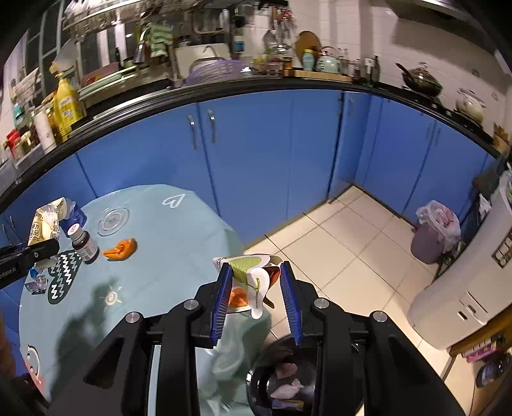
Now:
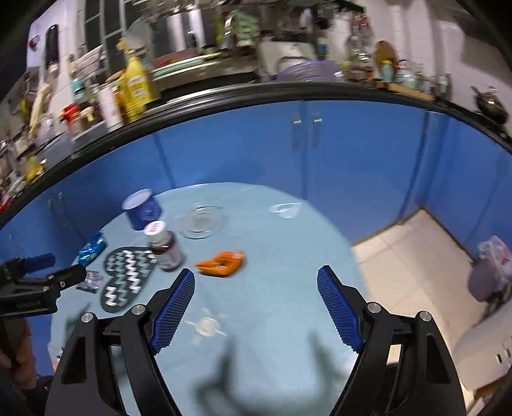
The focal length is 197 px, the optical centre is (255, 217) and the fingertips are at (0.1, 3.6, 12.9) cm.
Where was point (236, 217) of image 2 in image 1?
[136, 213]
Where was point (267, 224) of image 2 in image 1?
[158, 215]
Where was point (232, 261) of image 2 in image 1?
[126, 246]
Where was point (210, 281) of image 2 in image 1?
[114, 264]
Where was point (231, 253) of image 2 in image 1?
[126, 240]
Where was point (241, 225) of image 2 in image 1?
[139, 219]
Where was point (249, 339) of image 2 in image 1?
[137, 303]
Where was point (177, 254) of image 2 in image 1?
[92, 248]
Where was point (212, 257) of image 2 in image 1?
[116, 247]
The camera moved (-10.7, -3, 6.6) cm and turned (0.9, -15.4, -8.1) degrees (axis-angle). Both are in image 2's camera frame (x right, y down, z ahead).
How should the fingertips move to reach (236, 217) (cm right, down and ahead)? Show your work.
Match in image 1: (136, 213)
Lens distortion: too large to triangulate
Estimated depth ≈ 34.3 cm
Right of the camera ≈ -3.5 cm
Down from the camera ≈ 0.0 cm
From the fingertips = (right, down, depth) − fingertips = (-3.5, 0.0, 34.3) − (0.1, 3.6, 12.9) = (-3.6, -3.6, 21.4) cm
Between the fingers? no
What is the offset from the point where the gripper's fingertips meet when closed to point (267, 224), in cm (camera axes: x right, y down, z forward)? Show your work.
Match in image 1: (158, 215)
Lens distortion: too large to triangulate
Estimated depth ≈ 31.8 cm
Right of the camera ≈ 1.8 cm
Down from the camera ≈ 1.2 cm
From the fingertips = (right, down, depth) − fingertips = (1.8, 1.2, 31.8) − (0.1, 3.6, 12.9) = (1.7, -2.4, 18.9) cm
Between the fingers? no
